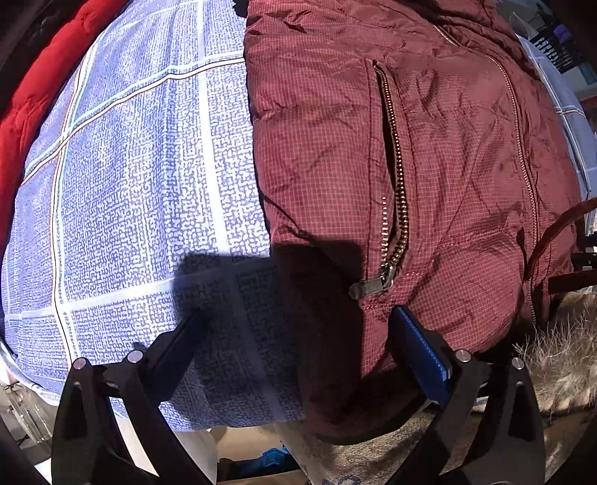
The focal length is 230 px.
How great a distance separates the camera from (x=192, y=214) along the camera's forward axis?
0.127 metres

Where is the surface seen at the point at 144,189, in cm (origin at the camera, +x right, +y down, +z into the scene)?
(-10.0, -3.5, 12.4)

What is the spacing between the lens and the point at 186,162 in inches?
5.04

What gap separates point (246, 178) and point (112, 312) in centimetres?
13.3

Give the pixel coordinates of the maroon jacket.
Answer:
(429, 149)

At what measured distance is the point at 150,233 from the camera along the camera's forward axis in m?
0.123

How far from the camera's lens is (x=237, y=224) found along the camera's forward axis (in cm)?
13.0

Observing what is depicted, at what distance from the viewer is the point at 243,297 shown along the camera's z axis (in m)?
0.127

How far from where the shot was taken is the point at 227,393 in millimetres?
116

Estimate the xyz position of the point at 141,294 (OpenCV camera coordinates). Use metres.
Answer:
(-0.100, 0.033, 0.121)

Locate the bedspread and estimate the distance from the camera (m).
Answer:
(131, 168), 0.124 m

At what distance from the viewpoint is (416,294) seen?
0.409 feet

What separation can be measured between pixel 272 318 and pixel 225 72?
0.583 ft

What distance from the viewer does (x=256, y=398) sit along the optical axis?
0.388 feet

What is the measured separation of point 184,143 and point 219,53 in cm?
9.3
